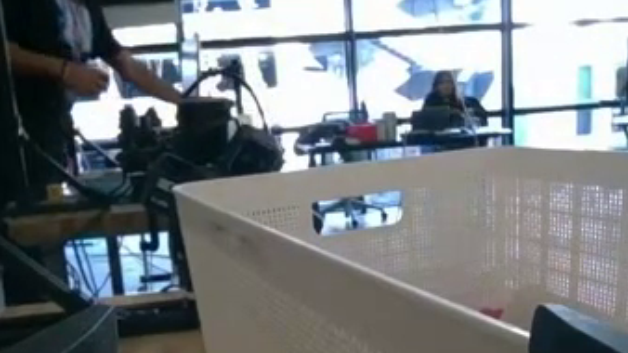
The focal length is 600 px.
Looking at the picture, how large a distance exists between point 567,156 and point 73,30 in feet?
5.61

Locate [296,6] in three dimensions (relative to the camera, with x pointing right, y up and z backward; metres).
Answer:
(-0.145, 1.315, -4.874)

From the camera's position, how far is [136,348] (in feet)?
2.25

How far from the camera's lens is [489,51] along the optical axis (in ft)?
16.42

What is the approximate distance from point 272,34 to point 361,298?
4815 millimetres

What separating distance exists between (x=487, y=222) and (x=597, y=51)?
197.86 inches

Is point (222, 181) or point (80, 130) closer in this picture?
point (222, 181)

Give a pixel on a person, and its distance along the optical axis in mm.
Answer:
(36, 52), 1756 mm

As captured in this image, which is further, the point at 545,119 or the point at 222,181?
the point at 545,119

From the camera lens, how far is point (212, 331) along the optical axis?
0.35 m

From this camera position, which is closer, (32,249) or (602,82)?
(32,249)

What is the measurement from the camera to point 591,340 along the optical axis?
90 mm

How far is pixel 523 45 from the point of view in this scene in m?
4.94

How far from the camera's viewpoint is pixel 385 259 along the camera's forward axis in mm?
485

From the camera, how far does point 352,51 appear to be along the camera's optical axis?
4893 mm

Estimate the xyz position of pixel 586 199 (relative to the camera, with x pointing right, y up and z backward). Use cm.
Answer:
(19.1, -1.7, -43.4)

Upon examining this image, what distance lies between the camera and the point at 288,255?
8.82 inches

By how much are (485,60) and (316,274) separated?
5075mm
